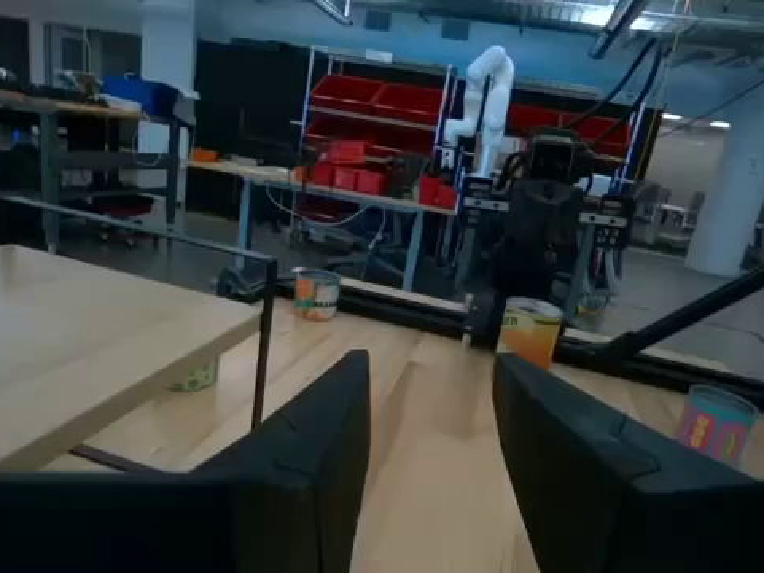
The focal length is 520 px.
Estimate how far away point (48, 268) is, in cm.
30.7
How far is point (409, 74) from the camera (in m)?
3.784
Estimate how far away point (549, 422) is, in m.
0.079
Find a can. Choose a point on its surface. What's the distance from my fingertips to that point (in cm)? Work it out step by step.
Where the fingertips would meet: at (442, 381), depth ≈ 11.0 cm
Can: at (530, 320), depth ≈ 58.2 cm
Ahead = object depth - fingertip depth = 58.2 - 11.0 = 47.2 cm
Right of the fingertips ≈ 14.3 cm
Down from the fingertips ≈ 1.4 cm
Straight-line distance = sqrt(ahead^2 + right^2 + down^2) = sqrt(47.2^2 + 14.3^2 + 1.4^2) = 49.3 cm
